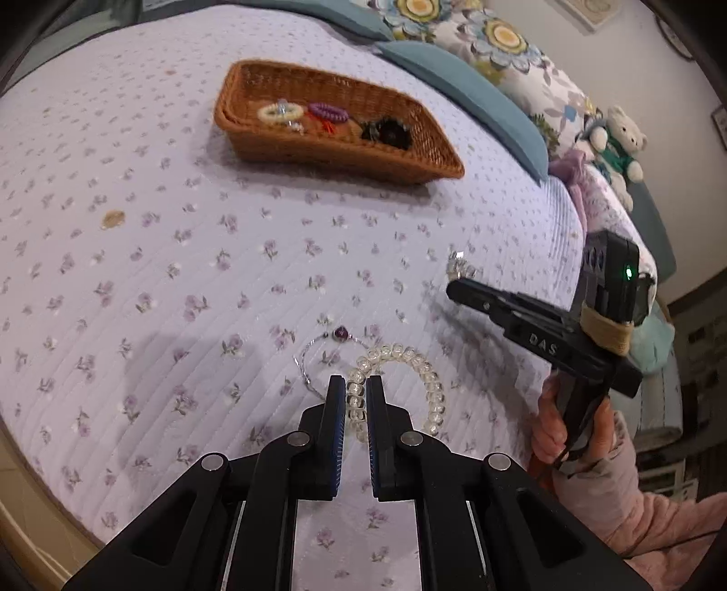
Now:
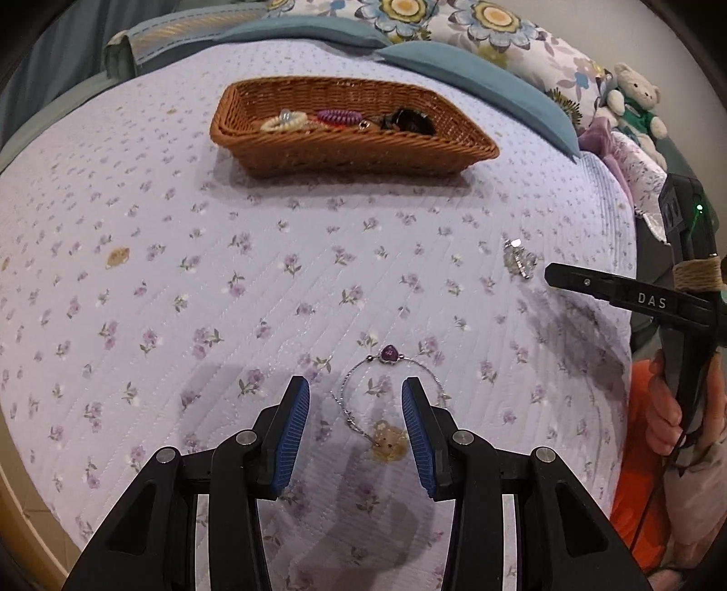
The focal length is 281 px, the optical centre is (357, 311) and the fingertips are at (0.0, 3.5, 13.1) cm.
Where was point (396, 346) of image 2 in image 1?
[346, 328]
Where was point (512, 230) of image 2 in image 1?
[459, 242]
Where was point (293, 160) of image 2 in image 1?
[281, 152]
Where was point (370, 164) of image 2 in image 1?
[346, 165]
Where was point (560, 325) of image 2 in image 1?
[486, 331]
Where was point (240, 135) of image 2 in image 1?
[242, 124]
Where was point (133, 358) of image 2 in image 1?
[129, 316]
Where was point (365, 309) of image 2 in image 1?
[326, 295]
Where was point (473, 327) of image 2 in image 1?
[410, 321]
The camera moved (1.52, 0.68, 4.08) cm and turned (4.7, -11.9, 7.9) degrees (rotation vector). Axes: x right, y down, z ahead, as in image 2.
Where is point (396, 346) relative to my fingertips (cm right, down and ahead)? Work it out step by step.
Match in image 1: (346, 328)
Lens distortion: small
With the camera's turn undone = (346, 328) rotated by (-4.7, 11.9, -7.9) degrees = (409, 349)
Shift in x = 409 - 396 = 13 px
Pixels from centre = 409 - 357 = 52 px
Depth = (focal length * move right - pixels from centre * move ahead) / shift = (281 * 1.52 - 52 * 4.08) / 13 = (427.12 - 212.16) / 13 = 214.96 / 13 = 16.5 cm
Right of the camera = (x - centre x) * depth / focal length = (396 - 357) * 16.5 / 281 = 2.3 cm
Down from the camera = (y - centre y) * depth / focal length = (346 - 311) * 16.5 / 281 = 2.1 cm
Offset = (right, down, depth) - fingertips = (2.3, 2.1, 16.5) - (0.0, 3.5, 13.1) = (2.3, -1.4, 3.4) cm
Between the fingers? no
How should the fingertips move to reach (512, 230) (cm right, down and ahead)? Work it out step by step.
Match in image 1: (459, 242)
Lens distortion: too large to triangulate
Depth by eye: about 25.7 cm
Right of the camera: about 16.4 cm
Down from the camera: about -8.6 cm
Offset = (right, down, depth) - fingertips = (16.4, -8.6, 25.7) - (0.0, 3.5, 13.1) = (16.4, -12.1, 12.6) cm
Between the fingers? no
